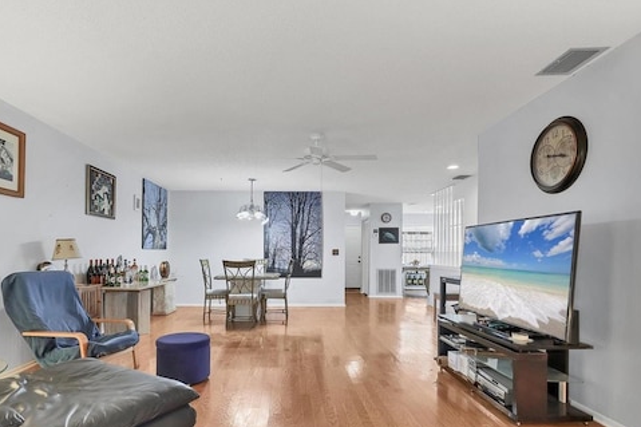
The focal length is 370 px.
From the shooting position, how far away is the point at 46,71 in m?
2.69

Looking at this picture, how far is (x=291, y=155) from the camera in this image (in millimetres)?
5212

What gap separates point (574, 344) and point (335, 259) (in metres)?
5.80

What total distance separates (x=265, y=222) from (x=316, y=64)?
560 centimetres

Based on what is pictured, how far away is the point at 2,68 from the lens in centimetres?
264

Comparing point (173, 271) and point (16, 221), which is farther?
point (173, 271)

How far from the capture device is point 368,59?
2.66m

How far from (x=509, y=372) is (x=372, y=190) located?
525 cm

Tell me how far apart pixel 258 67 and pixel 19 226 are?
9.24ft

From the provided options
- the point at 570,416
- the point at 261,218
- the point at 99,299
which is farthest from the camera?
the point at 261,218

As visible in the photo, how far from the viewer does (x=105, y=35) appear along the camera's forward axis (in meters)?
2.27

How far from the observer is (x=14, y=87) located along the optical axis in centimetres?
295

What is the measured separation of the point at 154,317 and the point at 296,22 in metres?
5.92

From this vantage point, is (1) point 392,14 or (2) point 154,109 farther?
(2) point 154,109

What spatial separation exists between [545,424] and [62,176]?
5149 mm

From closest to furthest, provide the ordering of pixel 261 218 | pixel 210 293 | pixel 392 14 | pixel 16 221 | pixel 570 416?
pixel 392 14
pixel 570 416
pixel 16 221
pixel 210 293
pixel 261 218

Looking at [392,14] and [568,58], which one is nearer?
[392,14]

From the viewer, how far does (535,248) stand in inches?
114

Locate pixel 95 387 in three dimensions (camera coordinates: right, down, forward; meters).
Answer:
(-1.18, 0.91, 1.82)

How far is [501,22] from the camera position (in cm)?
232

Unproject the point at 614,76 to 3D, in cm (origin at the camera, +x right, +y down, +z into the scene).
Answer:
(197, -91, 275)

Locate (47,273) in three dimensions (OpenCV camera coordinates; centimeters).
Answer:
(-259, 57, 334)

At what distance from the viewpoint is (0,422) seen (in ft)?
3.86
